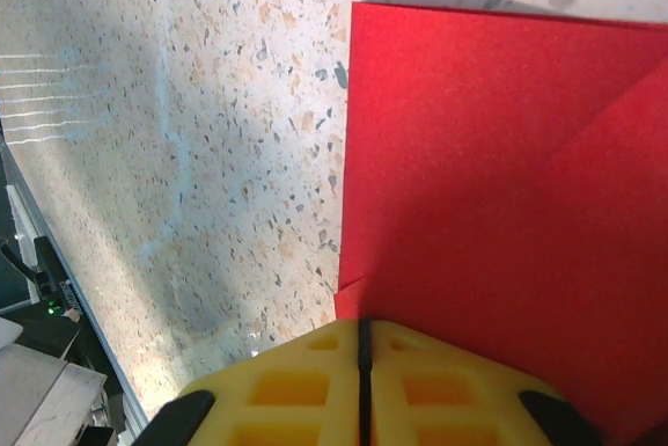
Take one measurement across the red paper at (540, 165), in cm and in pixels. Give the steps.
Physical span: about 4.9 cm
Opposite edges: (529, 370), (549, 20)
Span in the image = sqrt((549 - 529)^2 + (370 - 20)^2) = 351 px
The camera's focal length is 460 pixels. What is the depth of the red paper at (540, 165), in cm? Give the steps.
Distance from the camera = focal length * physical span / span in the image = 460 * 4.9 / 351 = 6.4 cm
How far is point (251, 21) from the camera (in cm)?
10.4
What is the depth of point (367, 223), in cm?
8.5
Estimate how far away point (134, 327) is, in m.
0.25
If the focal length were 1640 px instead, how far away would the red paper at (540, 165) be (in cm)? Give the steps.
Distance from the camera = focal length * physical span / span in the image = 1640 * 4.9 / 351 = 22.9 cm
